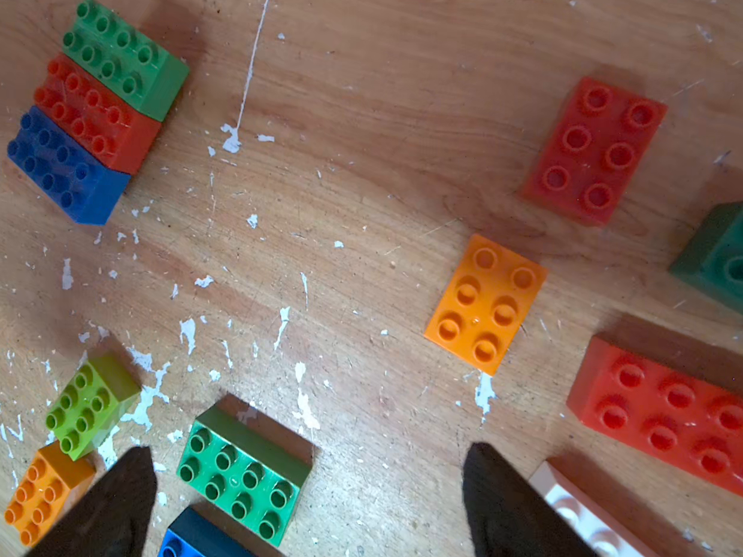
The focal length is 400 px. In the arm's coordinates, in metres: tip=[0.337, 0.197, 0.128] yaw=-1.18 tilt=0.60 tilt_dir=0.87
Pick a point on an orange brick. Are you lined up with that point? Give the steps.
Orange brick: pixel (496, 280)
Spot straight below the gripper: (381, 361)
Error right in the picture ≈ 0.051 m
Error up in the picture ≈ 0.038 m
Picture right, in the arm's axes = (cos(yaw), sin(yaw)) = (cos(-1.18), sin(-1.18)) = (0.381, -0.925)
Picture up, in the arm's axes = (-sin(yaw), cos(yaw)) = (0.925, 0.381)
Move = error right · picture right + error up · picture up = 0.051 · (0.381, -0.925) + 0.038 · (0.925, 0.381) = (0.055, -0.033) m
New position = tip + move = (0.337, 0.197) + (0.055, -0.033) = (0.392, 0.164) m
Distance to move = √(0.055² + (-0.033)²) = 0.064 m
Lined up (within 0.02 m)? 0.064 ≥ 0.02, so no
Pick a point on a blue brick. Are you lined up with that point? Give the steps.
Blue brick: pixel (81, 185)
Spot straight below the gripper: (381, 361)
Error right in the picture ≈ -0.151 m
Error up in the picture ≈ 0.083 m
Picture right, in the arm's axes = (cos(yaw), sin(yaw)) = (cos(-1.18), sin(-1.18)) = (0.381, -0.925)
Picture up, in the arm's axes = (-sin(yaw), cos(yaw)) = (0.925, 0.381)
Move = error right · picture right + error up · picture up = -0.151 · (0.381, -0.925) + 0.083 · (0.925, 0.381) = (0.019, 0.171) m
New position = tip + move = (0.337, 0.197) + (0.019, 0.171) = (0.356, 0.368) m
Distance to move = √(0.019² + 0.171²) = 0.172 m
Lined up (within 0.02 m)? 0.172 ≥ 0.02, so no
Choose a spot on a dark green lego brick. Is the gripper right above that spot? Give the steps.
Dark green lego brick: pixel (117, 54)
Spot straight below the gripper: (381, 361)
Error right in the picture ≈ -0.129 m
Error up in the picture ≈ 0.146 m
Picture right, in the arm's axes = (cos(yaw), sin(yaw)) = (cos(-1.18), sin(-1.18)) = (0.381, -0.925)
Picture up, in the arm's axes = (-sin(yaw), cos(yaw)) = (0.925, 0.381)
Move = error right · picture right + error up · picture up = -0.129 · (0.381, -0.925) + 0.146 · (0.925, 0.381) = (0.086, 0.175) m
New position = tip + move = (0.337, 0.197) + (0.086, 0.175) = (0.423, 0.372) m
Distance to move = √(0.086² + 0.175²) = 0.195 m
Lined up (within 0.02 m)? 0.195 ≥ 0.02, so no
